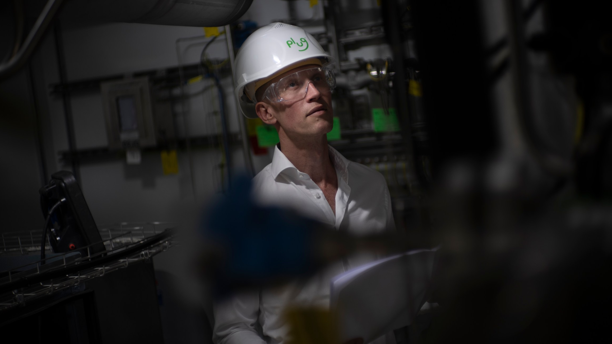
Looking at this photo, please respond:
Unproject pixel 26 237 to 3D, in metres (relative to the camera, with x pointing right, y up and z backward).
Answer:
(-1.29, -0.30, -1.94)

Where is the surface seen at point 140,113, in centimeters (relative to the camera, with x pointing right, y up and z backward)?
(-104, 37, -263)

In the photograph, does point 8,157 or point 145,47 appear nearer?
point 8,157

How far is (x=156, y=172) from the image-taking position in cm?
290

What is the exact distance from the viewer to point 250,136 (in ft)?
8.46

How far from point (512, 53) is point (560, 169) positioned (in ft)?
0.29

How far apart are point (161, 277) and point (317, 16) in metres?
1.75

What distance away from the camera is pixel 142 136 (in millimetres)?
2663

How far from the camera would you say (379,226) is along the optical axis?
43.4 inches

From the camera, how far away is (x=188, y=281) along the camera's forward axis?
1.29 feet

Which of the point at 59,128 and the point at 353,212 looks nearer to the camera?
the point at 353,212

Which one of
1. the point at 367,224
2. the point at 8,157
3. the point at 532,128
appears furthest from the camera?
the point at 367,224

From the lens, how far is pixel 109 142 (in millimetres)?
2741

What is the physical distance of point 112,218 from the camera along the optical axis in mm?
2939

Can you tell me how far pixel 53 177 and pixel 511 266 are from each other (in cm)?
144

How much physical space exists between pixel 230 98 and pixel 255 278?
241 centimetres

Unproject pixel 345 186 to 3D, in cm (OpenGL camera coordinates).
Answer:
(11, -4, -117)

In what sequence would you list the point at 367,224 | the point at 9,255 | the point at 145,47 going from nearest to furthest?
the point at 367,224, the point at 9,255, the point at 145,47

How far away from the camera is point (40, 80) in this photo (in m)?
2.99

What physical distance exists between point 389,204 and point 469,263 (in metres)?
1.04

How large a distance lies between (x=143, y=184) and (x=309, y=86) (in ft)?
7.16

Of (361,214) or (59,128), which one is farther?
(59,128)

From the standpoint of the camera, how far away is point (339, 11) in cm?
246
